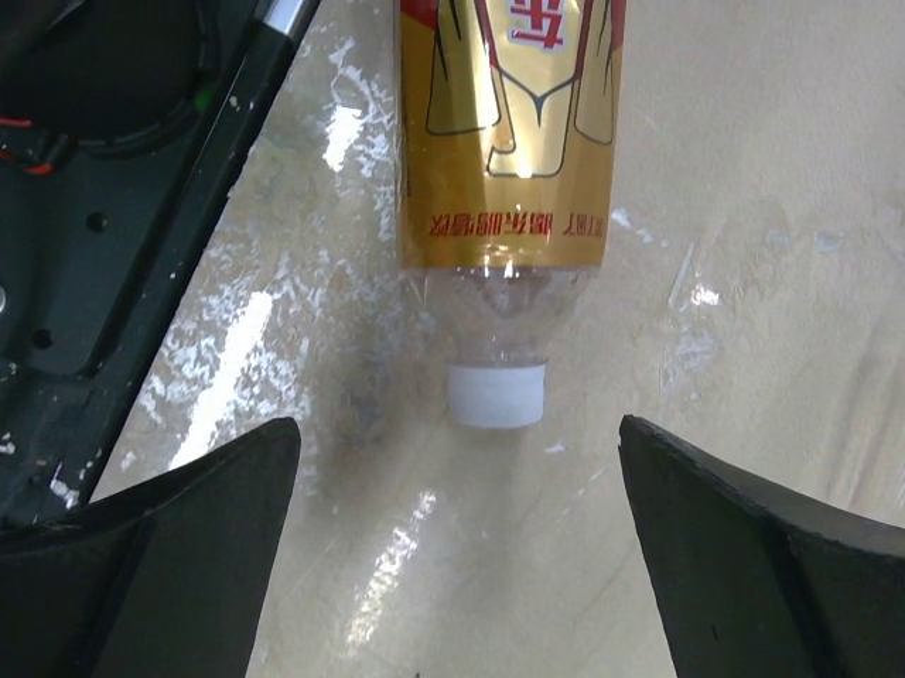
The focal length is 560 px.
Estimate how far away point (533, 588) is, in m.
0.212
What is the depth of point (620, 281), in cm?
20.7
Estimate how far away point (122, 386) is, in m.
0.184
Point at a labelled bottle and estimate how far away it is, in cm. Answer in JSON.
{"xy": [511, 81], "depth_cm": 13.4}
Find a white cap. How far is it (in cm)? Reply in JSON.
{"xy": [488, 396], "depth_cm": 16.3}
